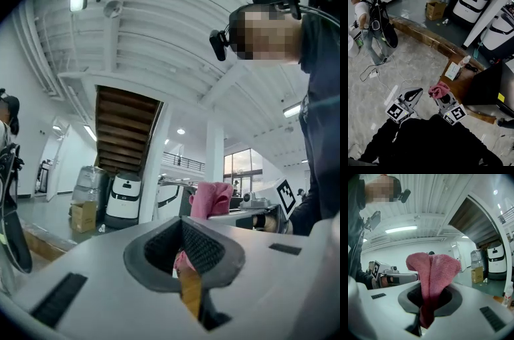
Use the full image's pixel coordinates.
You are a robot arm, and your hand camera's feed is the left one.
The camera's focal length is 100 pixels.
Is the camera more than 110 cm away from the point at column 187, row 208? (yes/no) Yes
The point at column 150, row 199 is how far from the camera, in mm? 1423 mm
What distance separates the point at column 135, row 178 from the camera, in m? 2.102 m
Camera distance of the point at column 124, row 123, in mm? 2111 mm
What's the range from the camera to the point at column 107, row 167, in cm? 296.2 cm
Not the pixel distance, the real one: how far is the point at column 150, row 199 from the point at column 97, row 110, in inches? 86.5 in
